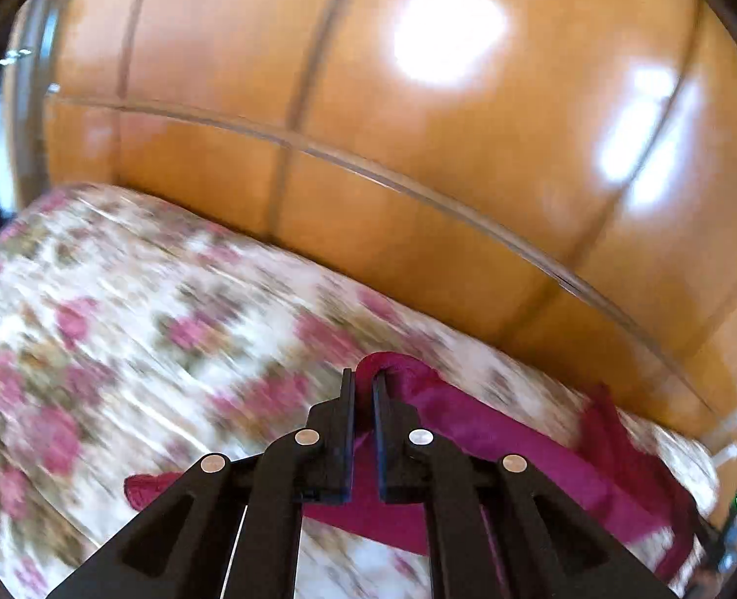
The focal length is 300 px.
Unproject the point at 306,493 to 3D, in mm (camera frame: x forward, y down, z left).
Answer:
(63, 48, 15)

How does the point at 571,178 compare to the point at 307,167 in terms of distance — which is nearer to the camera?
the point at 571,178

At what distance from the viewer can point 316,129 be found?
326 millimetres

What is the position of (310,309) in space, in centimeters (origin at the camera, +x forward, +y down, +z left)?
(31.2, 1.0, 6.0)

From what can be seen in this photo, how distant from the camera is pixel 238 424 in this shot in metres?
0.21

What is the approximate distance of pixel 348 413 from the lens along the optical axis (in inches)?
3.52

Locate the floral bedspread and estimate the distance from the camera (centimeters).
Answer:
(117, 330), 21.5 centimeters

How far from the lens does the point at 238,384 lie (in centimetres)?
23.6

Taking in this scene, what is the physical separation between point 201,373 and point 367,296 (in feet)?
0.69

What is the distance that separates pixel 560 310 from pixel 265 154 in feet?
1.56

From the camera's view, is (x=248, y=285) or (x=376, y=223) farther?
(x=376, y=223)

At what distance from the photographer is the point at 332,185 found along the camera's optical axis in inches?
14.57

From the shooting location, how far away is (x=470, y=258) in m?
0.38

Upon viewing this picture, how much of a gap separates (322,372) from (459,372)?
0.505 feet

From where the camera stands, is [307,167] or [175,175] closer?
[307,167]

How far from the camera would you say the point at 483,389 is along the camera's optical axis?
31.1 cm

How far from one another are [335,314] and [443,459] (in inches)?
10.21

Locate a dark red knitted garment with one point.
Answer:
(501, 448)

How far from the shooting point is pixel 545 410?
0.32 metres
